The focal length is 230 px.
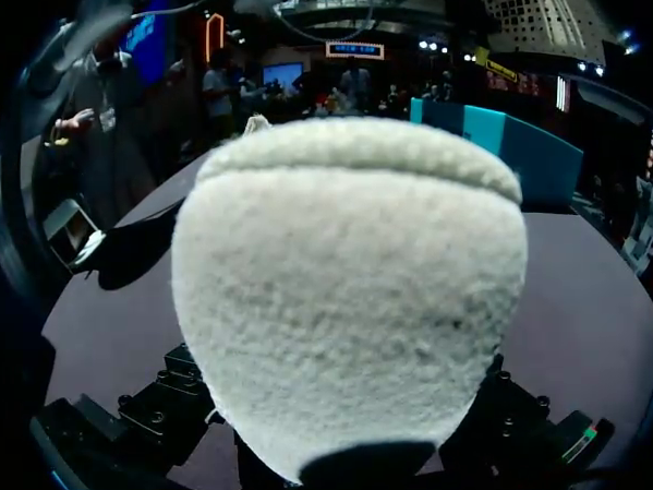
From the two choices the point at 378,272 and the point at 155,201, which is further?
the point at 155,201

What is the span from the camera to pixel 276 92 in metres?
2.52

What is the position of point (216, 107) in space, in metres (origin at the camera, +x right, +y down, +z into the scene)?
(-1.210, -1.500, 1.973)

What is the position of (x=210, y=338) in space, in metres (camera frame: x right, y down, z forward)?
(-0.024, 0.019, 0.040)

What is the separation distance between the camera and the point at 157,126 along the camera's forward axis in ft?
7.65

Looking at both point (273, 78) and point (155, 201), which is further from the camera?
point (273, 78)

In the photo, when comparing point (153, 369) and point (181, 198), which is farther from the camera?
point (181, 198)

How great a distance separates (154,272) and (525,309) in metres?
0.35

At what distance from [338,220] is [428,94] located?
16.960 feet

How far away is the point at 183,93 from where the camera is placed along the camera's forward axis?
2502mm

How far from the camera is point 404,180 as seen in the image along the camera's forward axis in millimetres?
33

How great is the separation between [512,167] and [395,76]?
17.204ft

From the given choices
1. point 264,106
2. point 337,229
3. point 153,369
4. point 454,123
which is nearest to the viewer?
point 337,229

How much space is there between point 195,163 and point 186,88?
350.4cm

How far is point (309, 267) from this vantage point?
0.04 m

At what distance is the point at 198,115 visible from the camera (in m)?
3.06

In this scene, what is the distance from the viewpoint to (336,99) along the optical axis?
2.18m

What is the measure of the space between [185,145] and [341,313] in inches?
161.38

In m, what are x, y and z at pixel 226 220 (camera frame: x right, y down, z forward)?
(-0.017, -0.004, 0.035)

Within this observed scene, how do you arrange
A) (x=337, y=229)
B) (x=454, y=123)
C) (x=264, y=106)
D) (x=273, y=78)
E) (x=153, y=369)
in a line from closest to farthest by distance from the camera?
(x=337, y=229)
(x=153, y=369)
(x=454, y=123)
(x=264, y=106)
(x=273, y=78)

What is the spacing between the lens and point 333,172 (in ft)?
0.11

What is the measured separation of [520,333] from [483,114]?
31.6cm

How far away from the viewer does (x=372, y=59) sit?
148.73 inches
